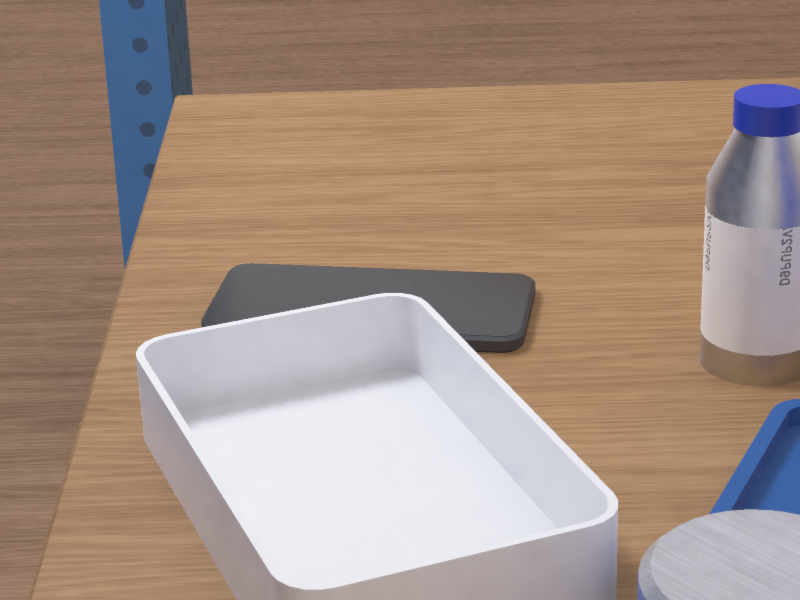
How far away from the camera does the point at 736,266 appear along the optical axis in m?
0.85

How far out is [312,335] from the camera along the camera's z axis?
2.856 ft

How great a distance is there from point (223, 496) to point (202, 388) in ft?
0.46

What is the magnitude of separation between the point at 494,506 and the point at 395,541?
4.5cm

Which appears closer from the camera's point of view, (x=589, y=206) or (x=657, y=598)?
(x=657, y=598)

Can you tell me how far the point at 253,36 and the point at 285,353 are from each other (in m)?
2.63

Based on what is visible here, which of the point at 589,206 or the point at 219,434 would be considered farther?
the point at 589,206

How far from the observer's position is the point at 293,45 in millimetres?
3399

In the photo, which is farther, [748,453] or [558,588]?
[748,453]

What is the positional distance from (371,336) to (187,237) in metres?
0.19

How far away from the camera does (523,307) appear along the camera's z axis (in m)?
0.93

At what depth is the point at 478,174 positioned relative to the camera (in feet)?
3.64

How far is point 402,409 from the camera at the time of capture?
85.8 cm

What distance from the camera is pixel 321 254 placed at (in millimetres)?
1016

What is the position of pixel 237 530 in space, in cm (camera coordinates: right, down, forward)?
(-5.8, 8.2, 71.3)

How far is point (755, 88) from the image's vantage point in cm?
85.2

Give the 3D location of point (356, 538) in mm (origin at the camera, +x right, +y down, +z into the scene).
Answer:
(-17, 91, 765)
